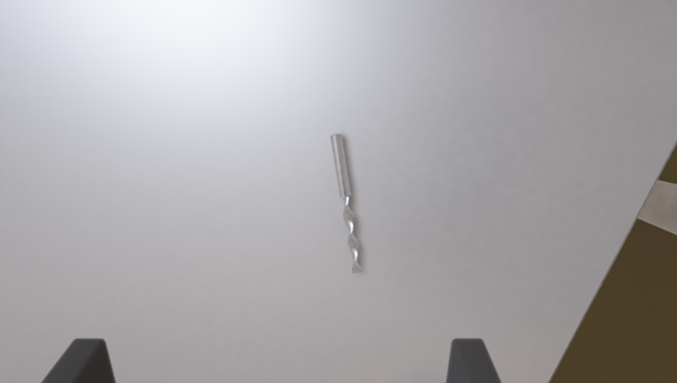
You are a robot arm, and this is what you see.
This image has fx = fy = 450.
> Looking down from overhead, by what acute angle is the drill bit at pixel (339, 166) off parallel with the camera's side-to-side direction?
81°
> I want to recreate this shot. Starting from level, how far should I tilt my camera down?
77°
